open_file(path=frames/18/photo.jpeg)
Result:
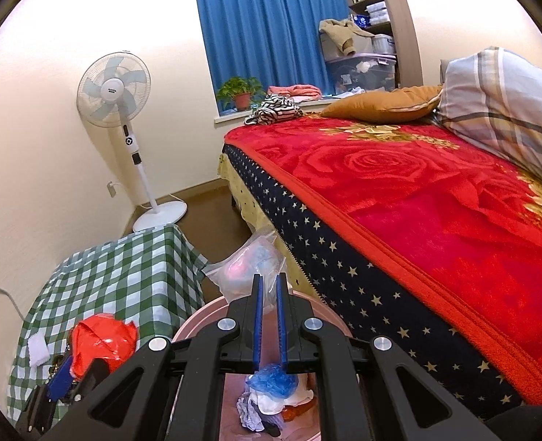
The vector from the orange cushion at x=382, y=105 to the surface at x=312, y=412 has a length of 33.0 inches.
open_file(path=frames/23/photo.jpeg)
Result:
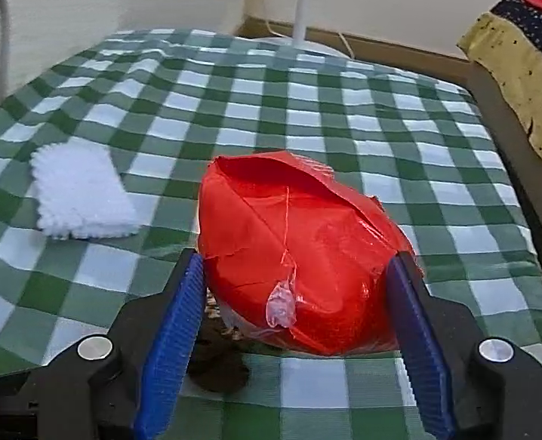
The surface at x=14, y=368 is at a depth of 7.9 inches.
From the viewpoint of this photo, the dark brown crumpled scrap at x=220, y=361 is 8.1 inches away.
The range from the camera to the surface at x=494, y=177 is 15.0 inches.
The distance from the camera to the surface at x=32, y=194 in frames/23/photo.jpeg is 11.6 inches.
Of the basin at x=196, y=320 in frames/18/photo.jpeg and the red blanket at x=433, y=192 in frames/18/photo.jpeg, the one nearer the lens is the red blanket.
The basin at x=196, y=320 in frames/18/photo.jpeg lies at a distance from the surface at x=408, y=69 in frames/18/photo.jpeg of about 104.1 inches.
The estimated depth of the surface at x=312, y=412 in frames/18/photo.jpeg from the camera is 12.9 inches.
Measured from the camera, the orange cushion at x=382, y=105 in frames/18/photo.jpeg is 22.5 inches away.
